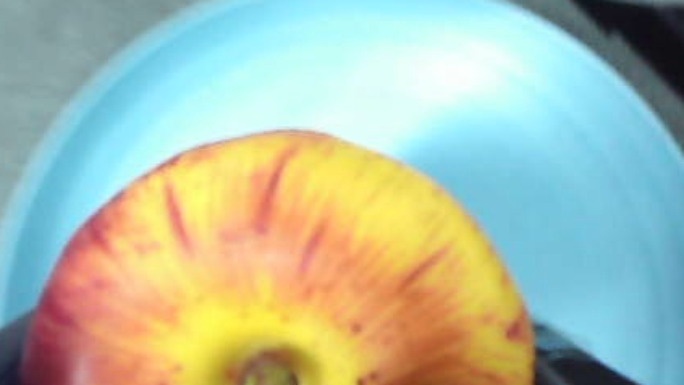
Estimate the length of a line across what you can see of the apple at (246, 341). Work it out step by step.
Actual size ≈ 6.6 cm
Edge pixels: (26, 341), (532, 341)
Apparent size = 532 − 26 = 506 px
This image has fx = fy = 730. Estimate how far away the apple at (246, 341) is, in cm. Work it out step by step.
Depth = focal length × actual size ÷ apparent size = 730 × 6.6 ÷ 506 = 9.5 cm
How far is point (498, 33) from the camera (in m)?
0.214
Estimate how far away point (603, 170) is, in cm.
21.5
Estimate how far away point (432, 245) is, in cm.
9.1
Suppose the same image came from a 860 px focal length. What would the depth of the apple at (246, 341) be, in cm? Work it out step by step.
Depth = focal length × actual size ÷ apparent size = 860 × 6.6 ÷ 506 = 11.2 cm
